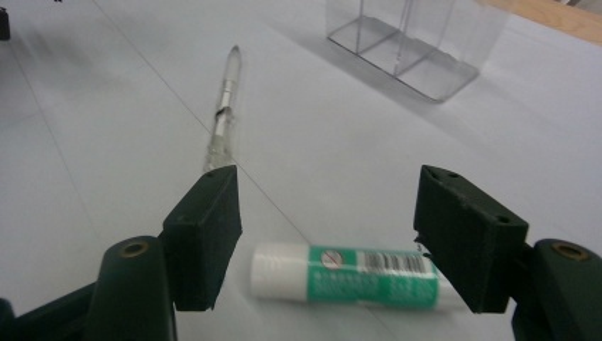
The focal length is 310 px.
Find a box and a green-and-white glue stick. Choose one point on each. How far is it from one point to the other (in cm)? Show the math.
Box: at (416, 43), depth ≈ 21.0 cm
Green-and-white glue stick: at (355, 276), depth ≈ 13.6 cm
Gap in the image plane ≈ 14.4 cm
Depth gap = 21.0 - 13.6 = 7.4 cm
Total distance = √(gap in the image plane² + depth gap²) = √(14.4² + 7.4²) = 16.2 cm
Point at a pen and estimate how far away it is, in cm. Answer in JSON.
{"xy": [223, 118], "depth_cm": 22.3}
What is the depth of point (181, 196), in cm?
19.3
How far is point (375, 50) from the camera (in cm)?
24.6
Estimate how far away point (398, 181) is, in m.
0.192
